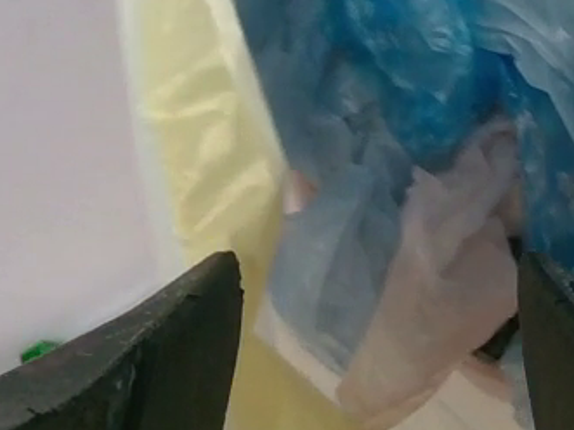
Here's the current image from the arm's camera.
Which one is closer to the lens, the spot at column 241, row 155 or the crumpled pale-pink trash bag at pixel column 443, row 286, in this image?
The spot at column 241, row 155.

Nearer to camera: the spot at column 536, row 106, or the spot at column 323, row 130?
The spot at column 536, row 106.

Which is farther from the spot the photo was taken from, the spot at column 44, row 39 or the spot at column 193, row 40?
The spot at column 44, row 39.

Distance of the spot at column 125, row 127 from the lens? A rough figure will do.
~51 centimeters.

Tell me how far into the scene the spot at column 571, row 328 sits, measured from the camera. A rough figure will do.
~10 centimeters.

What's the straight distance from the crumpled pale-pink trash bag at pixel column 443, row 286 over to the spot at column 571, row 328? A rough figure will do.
~9 centimeters.

